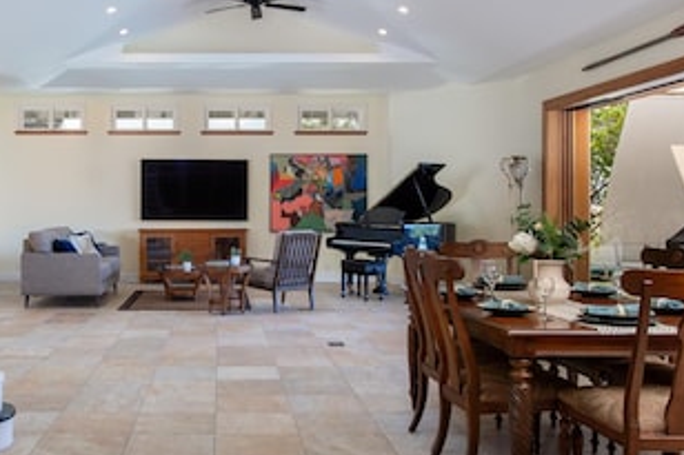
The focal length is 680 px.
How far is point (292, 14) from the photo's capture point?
9486mm

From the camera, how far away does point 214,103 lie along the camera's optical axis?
1050cm

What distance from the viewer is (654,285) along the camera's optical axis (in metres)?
2.71

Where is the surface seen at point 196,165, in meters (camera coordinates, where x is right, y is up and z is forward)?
(-2.26, 0.96, 10.29)

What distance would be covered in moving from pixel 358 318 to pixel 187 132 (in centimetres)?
443

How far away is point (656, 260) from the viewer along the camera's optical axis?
462cm

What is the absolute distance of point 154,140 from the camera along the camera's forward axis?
1028 cm

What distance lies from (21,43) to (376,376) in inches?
200

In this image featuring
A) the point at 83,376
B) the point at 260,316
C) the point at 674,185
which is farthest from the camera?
the point at 674,185

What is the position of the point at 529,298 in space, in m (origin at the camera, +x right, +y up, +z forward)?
(0.93, -0.36, 3.84)

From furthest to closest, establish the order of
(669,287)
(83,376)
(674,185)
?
1. (674,185)
2. (83,376)
3. (669,287)

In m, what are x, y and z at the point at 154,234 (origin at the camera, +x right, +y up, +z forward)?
(-2.88, -0.10, 10.11)

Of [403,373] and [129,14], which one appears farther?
[129,14]

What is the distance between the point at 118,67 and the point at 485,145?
17.4ft

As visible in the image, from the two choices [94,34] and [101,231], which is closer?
[94,34]

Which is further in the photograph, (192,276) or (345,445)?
(192,276)

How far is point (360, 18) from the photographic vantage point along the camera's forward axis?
849 cm

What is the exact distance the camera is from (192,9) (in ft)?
27.0

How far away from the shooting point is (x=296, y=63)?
30.2 ft

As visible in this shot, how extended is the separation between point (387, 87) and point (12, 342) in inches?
264

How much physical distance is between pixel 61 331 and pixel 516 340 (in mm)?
4834

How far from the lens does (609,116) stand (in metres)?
14.7

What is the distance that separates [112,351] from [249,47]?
544 cm
